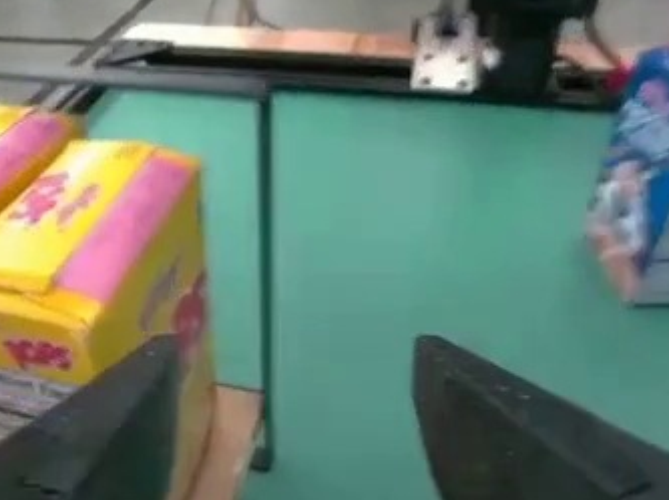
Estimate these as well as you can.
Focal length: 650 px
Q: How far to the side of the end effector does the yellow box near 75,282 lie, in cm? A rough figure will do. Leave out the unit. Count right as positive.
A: -5
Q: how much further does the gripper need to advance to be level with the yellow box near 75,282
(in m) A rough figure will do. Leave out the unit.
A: 0.04
